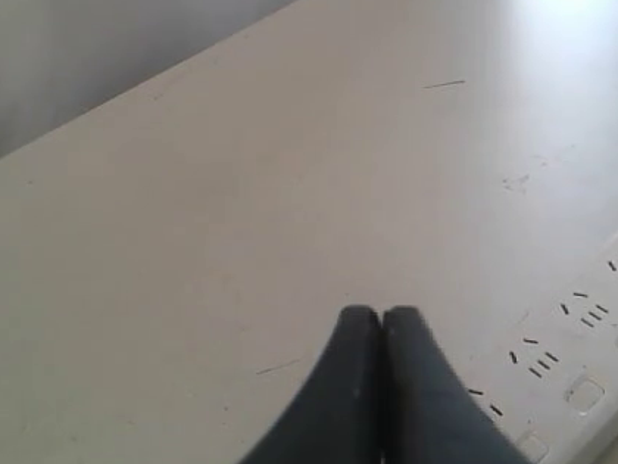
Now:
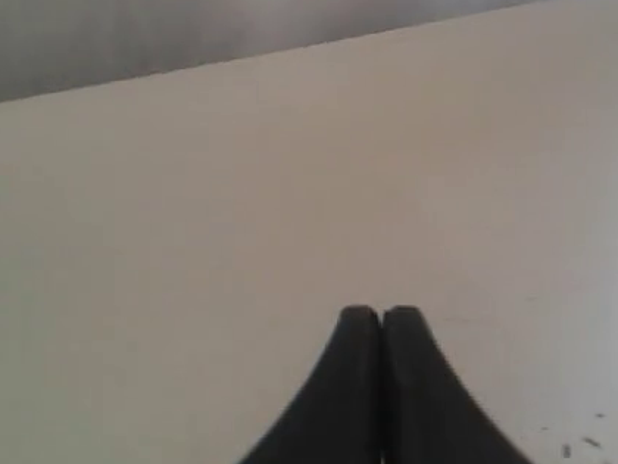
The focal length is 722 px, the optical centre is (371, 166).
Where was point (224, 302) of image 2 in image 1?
[46, 436]
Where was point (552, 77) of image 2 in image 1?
[331, 72]
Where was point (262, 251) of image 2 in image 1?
[76, 362]
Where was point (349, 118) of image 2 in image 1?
[140, 182]
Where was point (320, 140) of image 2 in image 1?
[114, 217]
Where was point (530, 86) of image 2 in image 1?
[312, 88]
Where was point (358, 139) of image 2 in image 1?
[154, 201]
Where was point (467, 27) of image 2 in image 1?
[240, 44]
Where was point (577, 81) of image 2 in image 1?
[354, 70]
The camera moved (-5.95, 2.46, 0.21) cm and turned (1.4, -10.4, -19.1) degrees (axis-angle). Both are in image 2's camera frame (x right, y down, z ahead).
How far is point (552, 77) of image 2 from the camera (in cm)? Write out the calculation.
In image 1: (331, 72)
Lens distortion: small
With the camera's turn undone = (331, 72) rotated by (-1.4, 10.4, 19.1) degrees = (491, 103)
Shift in x = 491 - 552 = -61 px
Pixels from centre = 491 - 371 = 120 px
Depth = (focal length · move right - pixels from centre · move ahead) / shift = (722 · (-5.95) - 120 · 0.21) / (-61) = (-4295.9 - 25.2) / (-61) = -4321.1 / (-61) = 70.8 cm
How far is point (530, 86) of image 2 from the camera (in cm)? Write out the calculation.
In image 1: (312, 88)
Lens distortion: small
With the camera's turn undone = (312, 88) rotated by (-1.4, 10.4, 19.1) degrees = (467, 112)
Shift in x = 467 - 530 = -63 px
Pixels from centre = 467 - 371 = 96 px
Depth = (focal length · move right - pixels from centre · move ahead) / shift = (722 · (-5.95) - 96 · 0.21) / (-63) = (-4295.9 - 20.16) / (-63) = -4316.06 / (-63) = 68.5 cm
